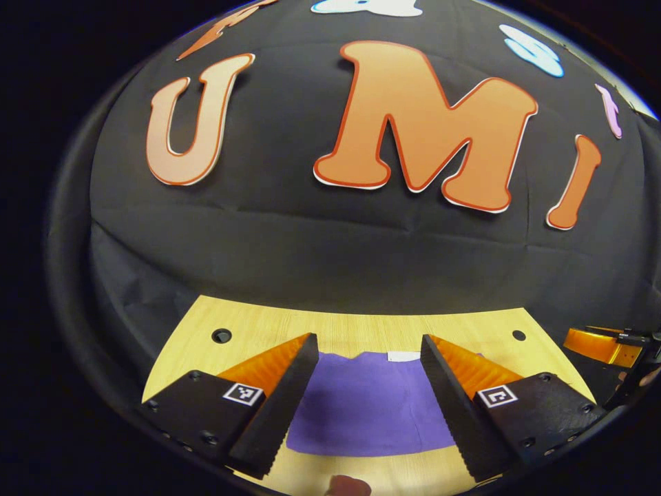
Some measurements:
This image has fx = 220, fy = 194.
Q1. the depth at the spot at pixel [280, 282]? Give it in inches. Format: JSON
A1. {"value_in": 21.1}

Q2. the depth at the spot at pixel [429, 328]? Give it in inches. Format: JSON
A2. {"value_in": 21.1}

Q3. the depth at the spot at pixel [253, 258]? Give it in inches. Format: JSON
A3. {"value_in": 19.6}

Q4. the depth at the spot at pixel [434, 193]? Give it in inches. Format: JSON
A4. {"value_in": 14.0}

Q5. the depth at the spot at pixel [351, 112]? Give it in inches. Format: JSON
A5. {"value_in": 11.4}

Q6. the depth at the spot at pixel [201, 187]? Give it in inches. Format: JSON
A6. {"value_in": 15.7}

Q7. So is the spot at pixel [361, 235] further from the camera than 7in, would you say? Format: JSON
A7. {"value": true}

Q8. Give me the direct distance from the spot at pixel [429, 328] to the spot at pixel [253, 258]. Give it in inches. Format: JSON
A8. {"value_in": 20.2}

